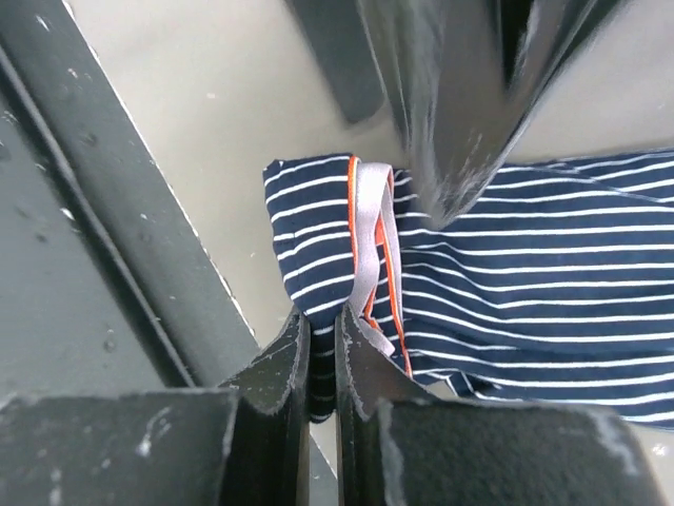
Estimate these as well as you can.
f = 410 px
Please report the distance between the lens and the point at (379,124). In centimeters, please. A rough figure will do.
approx. 16 centimeters
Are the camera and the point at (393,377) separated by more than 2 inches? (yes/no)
yes
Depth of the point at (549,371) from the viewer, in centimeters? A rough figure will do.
approx. 14 centimeters
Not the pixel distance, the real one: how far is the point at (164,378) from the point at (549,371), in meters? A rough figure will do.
approx. 0.15 meters
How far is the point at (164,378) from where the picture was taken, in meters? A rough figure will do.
approx. 0.17 meters
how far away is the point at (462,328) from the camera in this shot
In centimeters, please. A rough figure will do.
approx. 15 centimeters
